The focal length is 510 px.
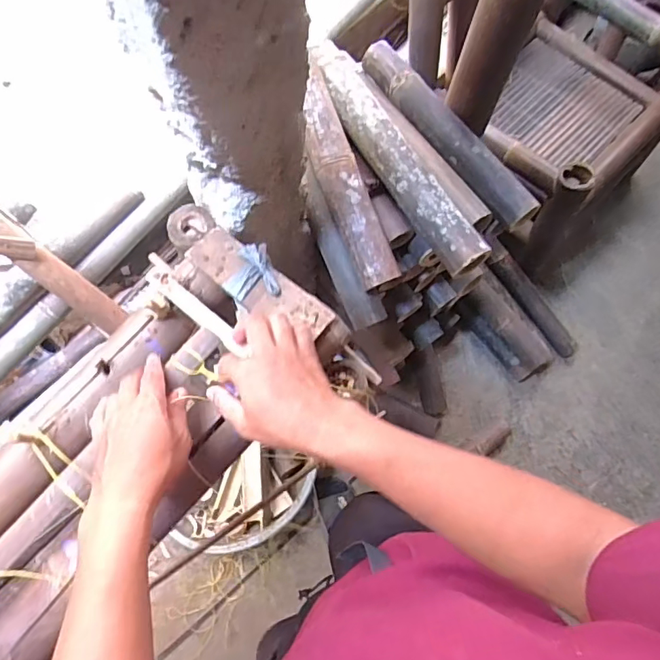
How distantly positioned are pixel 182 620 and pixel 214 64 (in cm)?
136.2

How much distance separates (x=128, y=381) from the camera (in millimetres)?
495

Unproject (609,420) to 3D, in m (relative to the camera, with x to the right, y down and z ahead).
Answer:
(0.840, 0.273, 1.539)

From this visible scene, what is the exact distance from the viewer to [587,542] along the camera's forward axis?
0.364 meters

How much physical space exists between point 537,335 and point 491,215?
2.353 ft

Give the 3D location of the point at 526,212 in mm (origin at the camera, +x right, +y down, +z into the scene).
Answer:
(335, -200, 873)

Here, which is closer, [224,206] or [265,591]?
[224,206]

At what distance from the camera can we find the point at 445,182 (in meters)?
0.943

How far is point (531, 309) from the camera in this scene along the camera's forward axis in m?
1.506

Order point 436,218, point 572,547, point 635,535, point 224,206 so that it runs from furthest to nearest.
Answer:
1. point 436,218
2. point 224,206
3. point 572,547
4. point 635,535

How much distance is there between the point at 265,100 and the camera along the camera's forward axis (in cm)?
61.6

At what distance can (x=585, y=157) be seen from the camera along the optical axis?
1380mm

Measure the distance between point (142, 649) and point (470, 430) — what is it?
1259mm

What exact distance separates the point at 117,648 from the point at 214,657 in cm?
116.5

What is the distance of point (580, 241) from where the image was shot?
1.621 meters

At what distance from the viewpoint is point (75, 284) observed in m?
0.931

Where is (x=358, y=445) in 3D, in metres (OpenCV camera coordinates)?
(0.023, 0.093, 0.412)

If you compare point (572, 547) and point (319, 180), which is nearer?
point (572, 547)

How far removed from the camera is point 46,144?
1222 millimetres

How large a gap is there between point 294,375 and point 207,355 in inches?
4.83

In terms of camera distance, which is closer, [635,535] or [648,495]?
[635,535]

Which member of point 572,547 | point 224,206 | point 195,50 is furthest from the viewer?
point 224,206

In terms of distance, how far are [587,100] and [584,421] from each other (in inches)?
36.37
